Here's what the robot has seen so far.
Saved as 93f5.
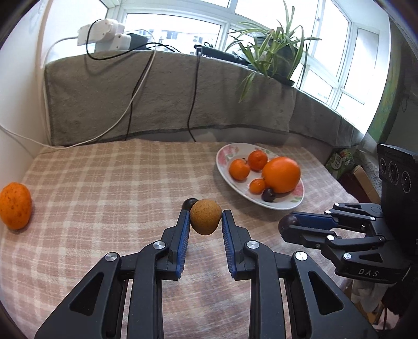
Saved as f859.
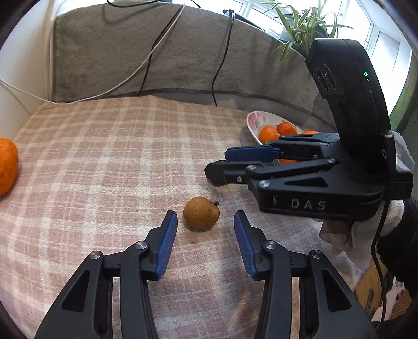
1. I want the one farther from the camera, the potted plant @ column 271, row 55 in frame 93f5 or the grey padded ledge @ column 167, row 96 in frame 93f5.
I think the grey padded ledge.
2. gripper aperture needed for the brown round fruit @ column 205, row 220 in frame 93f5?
My estimate is 2.2 cm.
